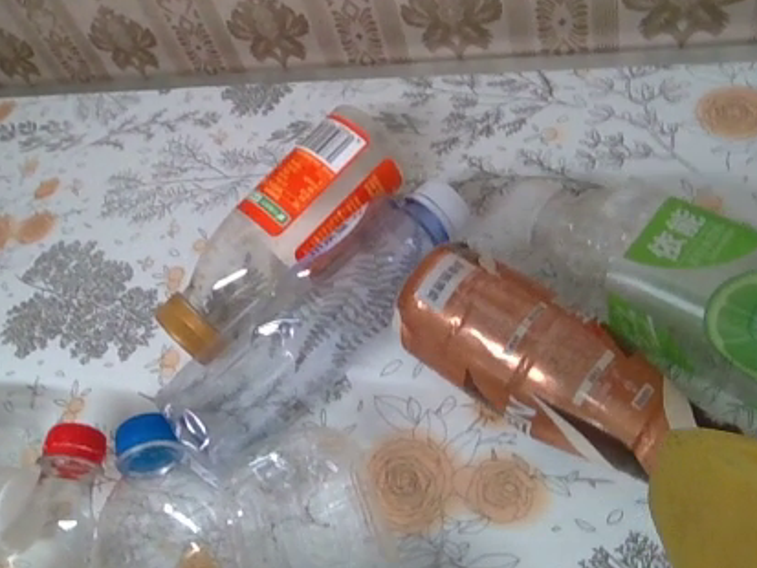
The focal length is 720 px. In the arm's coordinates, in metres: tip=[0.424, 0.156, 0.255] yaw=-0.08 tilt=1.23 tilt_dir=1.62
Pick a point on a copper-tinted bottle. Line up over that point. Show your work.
Copper-tinted bottle: pixel (530, 352)
Where the gripper would land: below the picture
Offset right in the picture ≈ 0.038 m
Offset up in the picture ≈ 0.111 m
Picture right, in the arm's axes = (cos(yaw), sin(yaw)) = (cos(-0.08), sin(-0.08)) = (0.997, -0.080)
Picture up, in the arm's axes = (-sin(yaw), cos(yaw)) = (0.080, 0.997)
Move = offset right · picture right + offset up · picture up = 0.038 · (0.997, -0.080) + 0.111 · (0.080, 0.997) = (0.047, 0.108) m
New position = tip + move = (0.424, 0.156) + (0.047, 0.108) = (0.471, 0.264) m
Distance to move = √(0.047² + 0.108²) = 0.118 m
Already lined up (within 0.02 m)? 0.118 ≥ 0.02, so no
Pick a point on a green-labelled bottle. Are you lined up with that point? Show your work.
Green-labelled bottle: pixel (723, 299)
Where the gripper would land: below the picture
Offset right in the picture ≈ 0.112 m
Offset up in the picture ≈ 0.118 m
Picture right, in the arm's axes = (cos(yaw), sin(yaw)) = (cos(-0.08), sin(-0.08)) = (0.997, -0.080)
Picture up, in the arm's axes = (-sin(yaw), cos(yaw)) = (0.080, 0.997)
Move = offset right · picture right + offset up · picture up = 0.112 · (0.997, -0.080) + 0.118 · (0.080, 0.997) = (0.121, 0.109) m
New position = tip + move = (0.424, 0.156) + (0.121, 0.109) = (0.545, 0.265) m
Distance to move = √(0.121² + 0.109²) = 0.163 m
Lined up (within 0.02 m)? 0.163 ≥ 0.02, so no
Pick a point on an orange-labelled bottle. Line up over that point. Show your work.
Orange-labelled bottle: pixel (308, 187)
Where the gripper would land: below the picture
Offset right in the picture ≈ -0.048 m
Offset up in the picture ≈ 0.226 m
Picture right, in the arm's axes = (cos(yaw), sin(yaw)) = (cos(-0.08), sin(-0.08)) = (0.997, -0.080)
Picture up, in the arm's axes = (-sin(yaw), cos(yaw)) = (0.080, 0.997)
Move = offset right · picture right + offset up · picture up = -0.048 · (0.997, -0.080) + 0.226 · (0.080, 0.997) = (-0.030, 0.229) m
New position = tip + move = (0.424, 0.156) + (-0.030, 0.229) = (0.394, 0.385) m
Distance to move = √((-0.030)² + 0.229²) = 0.231 m
Already lined up (within 0.02 m)? 0.231 ≥ 0.02, so no
